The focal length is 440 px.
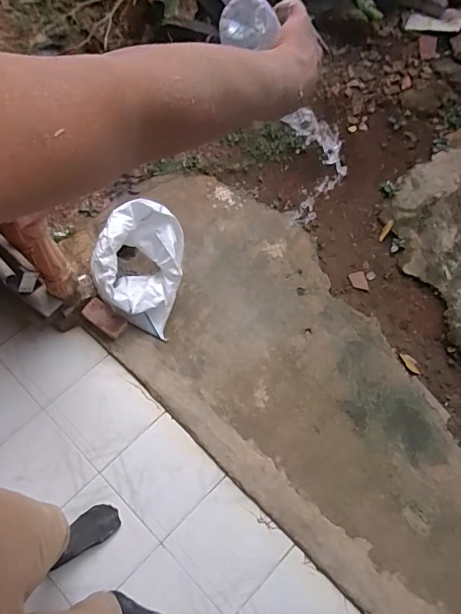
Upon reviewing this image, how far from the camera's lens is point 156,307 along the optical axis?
5.237 ft

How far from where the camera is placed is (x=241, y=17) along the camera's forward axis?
1.702 feet

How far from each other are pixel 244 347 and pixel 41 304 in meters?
0.740

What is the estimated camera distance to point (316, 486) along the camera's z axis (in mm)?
1453

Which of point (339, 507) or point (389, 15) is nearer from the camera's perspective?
point (339, 507)

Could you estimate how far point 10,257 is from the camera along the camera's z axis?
1421mm

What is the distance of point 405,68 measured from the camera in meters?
2.306

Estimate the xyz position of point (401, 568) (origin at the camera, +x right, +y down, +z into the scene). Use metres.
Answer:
(0.545, 0.837, 1.362)

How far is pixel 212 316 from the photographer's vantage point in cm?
174.1

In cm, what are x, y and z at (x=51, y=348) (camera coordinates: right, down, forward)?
(-66.7, 15.7, 161.3)

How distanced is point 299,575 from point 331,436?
1.526 feet

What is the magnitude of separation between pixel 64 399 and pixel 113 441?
237 millimetres

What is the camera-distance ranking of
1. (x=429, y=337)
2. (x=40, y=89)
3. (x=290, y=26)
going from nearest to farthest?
(x=40, y=89), (x=290, y=26), (x=429, y=337)

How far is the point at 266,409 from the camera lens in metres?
1.567

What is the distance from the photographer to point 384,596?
1.303 metres

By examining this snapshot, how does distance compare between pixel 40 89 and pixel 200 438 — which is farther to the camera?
pixel 200 438

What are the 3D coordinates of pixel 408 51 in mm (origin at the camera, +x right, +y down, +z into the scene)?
(883, -1266, 2317)

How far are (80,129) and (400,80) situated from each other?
95.90 inches

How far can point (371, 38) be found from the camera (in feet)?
7.595

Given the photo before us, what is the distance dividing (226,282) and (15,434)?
3.137 feet

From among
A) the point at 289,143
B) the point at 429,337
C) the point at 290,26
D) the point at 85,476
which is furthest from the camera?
the point at 289,143

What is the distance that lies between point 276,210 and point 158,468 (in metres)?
1.243

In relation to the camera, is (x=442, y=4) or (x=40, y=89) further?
(x=442, y=4)
